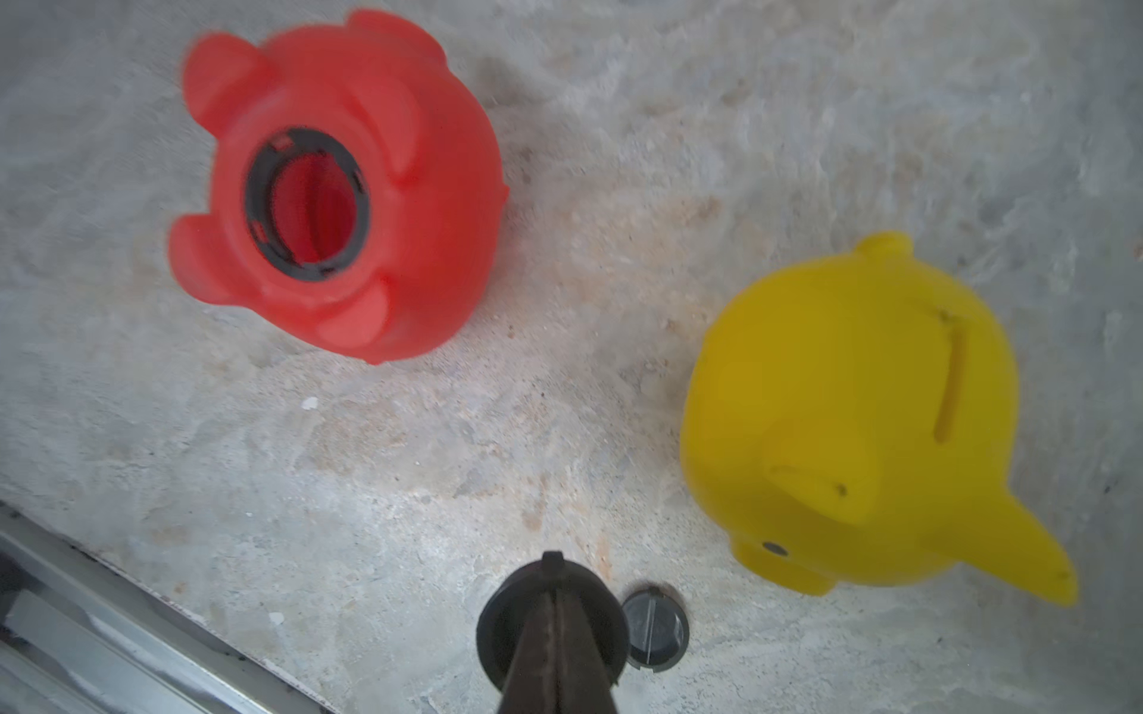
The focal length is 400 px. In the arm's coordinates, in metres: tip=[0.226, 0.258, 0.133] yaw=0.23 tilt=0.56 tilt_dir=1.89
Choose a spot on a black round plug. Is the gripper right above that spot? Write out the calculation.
Black round plug: at (495, 625)
Going straight down, the gripper lands at: (566, 501)
Gap right in the image ≈ -0.014 m
Gap up in the image ≈ -0.002 m
Image right, in the arm's axes = (cos(yaw), sin(yaw)) = (cos(0.23), sin(0.23)) = (0.974, 0.228)
Image up, in the arm's axes = (-sin(yaw), cos(yaw)) = (-0.228, 0.974)
Move = gap right × image right + gap up × image up = -0.014 × (0.974, 0.228) + (-0.002) × (-0.228, 0.974) = (-0.013, -0.005) m
Goal = tip + move = (0.226, 0.258) + (-0.013, -0.005) = (0.213, 0.253) m
Distance to move = √((-0.013)² + (-0.005)²) = 0.014 m
Lined up (within 0.02 m)? 0.014 < 0.02, so yes
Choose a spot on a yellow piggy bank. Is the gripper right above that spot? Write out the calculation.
Yellow piggy bank: at (854, 420)
Going straight down, the gripper lands at: (566, 501)
Gap right in the image ≈ 0.083 m
Gap up in the image ≈ 0.042 m
Image right, in the arm's axes = (cos(yaw), sin(yaw)) = (cos(0.23), sin(0.23)) = (0.974, 0.228)
Image up, in the arm's axes = (-sin(yaw), cos(yaw)) = (-0.228, 0.974)
Move = gap right × image right + gap up × image up = 0.083 × (0.974, 0.228) + 0.042 × (-0.228, 0.974) = (0.071, 0.060) m
Goal = tip + move = (0.226, 0.258) + (0.071, 0.060) = (0.297, 0.318) m
Distance to move = √(0.071² + 0.060²) = 0.093 m
Lined up (within 0.02 m)? 0.093 ≥ 0.02, so no
